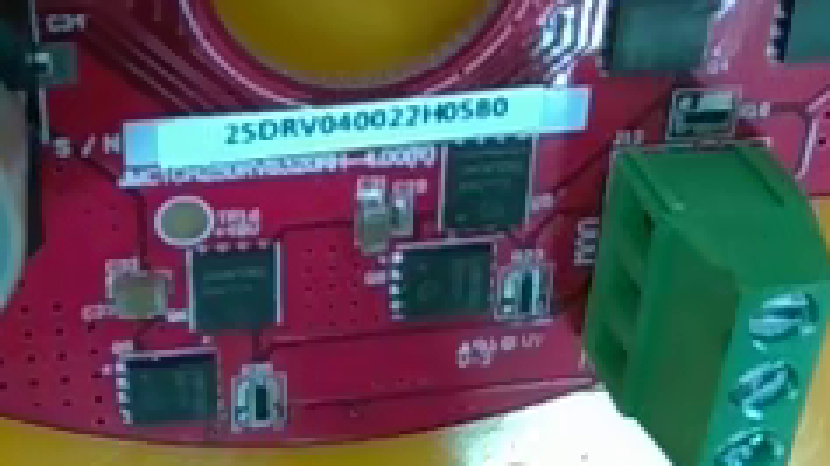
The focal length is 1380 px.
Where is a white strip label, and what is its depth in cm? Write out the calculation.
Location: (302, 131)
Edge pixels: (124, 150), (591, 108)
Size in pixels = √((591 - 124)² + (150 - 108)²) = 469 px
Actual size ≈ 2.8 cm
Depth = focal length · actual size / size in pixels = 1380 · 2.8 / 469 = 8.2 cm
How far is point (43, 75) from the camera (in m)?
0.078
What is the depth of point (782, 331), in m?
0.075
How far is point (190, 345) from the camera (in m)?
0.089
